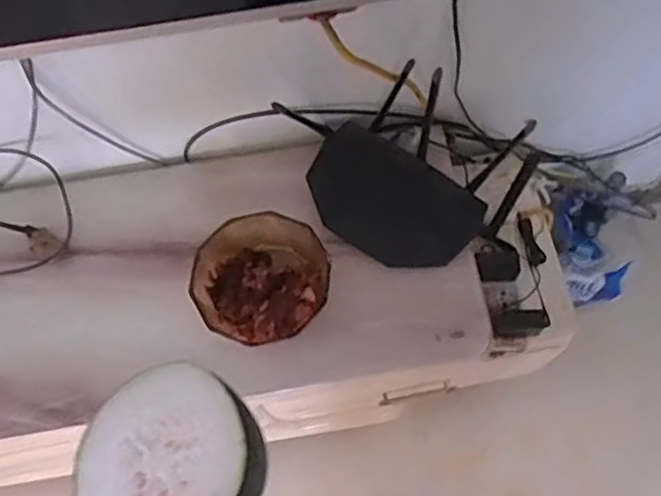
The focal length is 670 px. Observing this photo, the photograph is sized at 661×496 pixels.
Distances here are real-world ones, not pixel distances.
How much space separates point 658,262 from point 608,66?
45.8 cm

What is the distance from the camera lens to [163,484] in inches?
20.97

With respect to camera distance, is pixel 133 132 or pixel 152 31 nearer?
pixel 152 31

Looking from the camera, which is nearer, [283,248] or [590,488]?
[283,248]

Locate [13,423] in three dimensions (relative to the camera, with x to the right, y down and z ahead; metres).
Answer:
(-0.378, 0.210, 0.825)

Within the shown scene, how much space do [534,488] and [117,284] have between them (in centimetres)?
88.1

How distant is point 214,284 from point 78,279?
0.194 metres

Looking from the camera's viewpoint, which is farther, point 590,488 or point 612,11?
point 590,488

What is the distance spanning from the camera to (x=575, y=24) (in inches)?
43.45

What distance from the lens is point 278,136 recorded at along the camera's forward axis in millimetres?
921

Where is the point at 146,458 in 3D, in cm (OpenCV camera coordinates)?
(-14.7, 16.9, 54.8)

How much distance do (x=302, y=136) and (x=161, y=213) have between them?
8.54 inches

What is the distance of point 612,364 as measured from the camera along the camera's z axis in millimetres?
1356

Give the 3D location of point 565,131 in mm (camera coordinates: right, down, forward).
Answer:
(442, -219, 1248)

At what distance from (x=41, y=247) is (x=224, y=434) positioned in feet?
1.551

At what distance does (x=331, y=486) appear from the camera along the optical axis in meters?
1.236

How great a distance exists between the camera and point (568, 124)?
1.237 m

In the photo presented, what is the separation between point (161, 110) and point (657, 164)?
0.922 meters

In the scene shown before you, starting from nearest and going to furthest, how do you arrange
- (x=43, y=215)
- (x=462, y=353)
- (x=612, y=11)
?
(x=462, y=353) < (x=43, y=215) < (x=612, y=11)

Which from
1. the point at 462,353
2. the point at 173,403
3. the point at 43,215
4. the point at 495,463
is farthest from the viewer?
the point at 495,463

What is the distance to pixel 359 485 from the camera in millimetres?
1238

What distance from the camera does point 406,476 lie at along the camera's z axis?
1.244 meters

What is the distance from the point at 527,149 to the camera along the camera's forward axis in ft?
3.507
